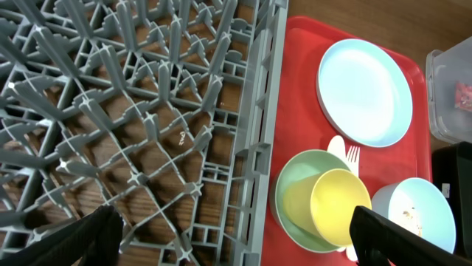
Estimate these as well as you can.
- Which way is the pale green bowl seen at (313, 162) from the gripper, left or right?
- right
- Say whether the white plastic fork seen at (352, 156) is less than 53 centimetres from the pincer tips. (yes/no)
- yes
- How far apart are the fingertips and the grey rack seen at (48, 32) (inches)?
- 9.0 inches
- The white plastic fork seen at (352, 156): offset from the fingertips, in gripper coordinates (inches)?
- right 7.0 inches, down 4.6 inches, forward 9.4 inches
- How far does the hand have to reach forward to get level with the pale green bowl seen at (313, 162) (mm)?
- 193 millimetres
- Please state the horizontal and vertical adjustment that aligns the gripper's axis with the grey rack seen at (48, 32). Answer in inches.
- left 6.4 inches, up 2.4 inches
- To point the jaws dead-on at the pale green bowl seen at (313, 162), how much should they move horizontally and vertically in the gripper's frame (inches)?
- right 4.0 inches, down 3.9 inches
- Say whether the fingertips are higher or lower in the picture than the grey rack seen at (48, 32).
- lower
